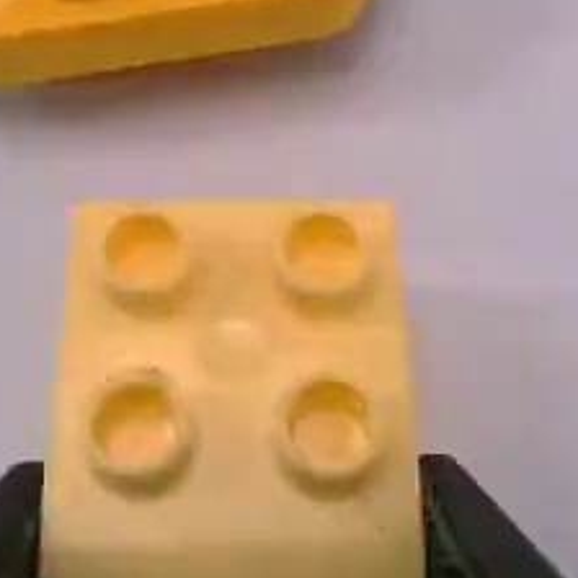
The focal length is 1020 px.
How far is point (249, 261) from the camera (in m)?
0.096
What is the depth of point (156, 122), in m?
0.131
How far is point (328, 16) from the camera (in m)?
0.122
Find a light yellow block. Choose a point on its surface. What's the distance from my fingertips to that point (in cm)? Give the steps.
Where the fingertips would meet: pixel (240, 517), depth ≈ 9.5 cm
Light yellow block: pixel (233, 535), depth ≈ 8.2 cm
Ahead = object depth - fingertip depth = 8.2 - 9.5 = -1.3 cm
Right of the fingertips ≈ -0.1 cm
Down from the fingertips ≈ -0.3 cm
Distance = sqrt(ahead^2 + right^2 + down^2) = sqrt((-1.3)^2 + (-0.1)^2 + (-0.3)^2) = 1.3 cm
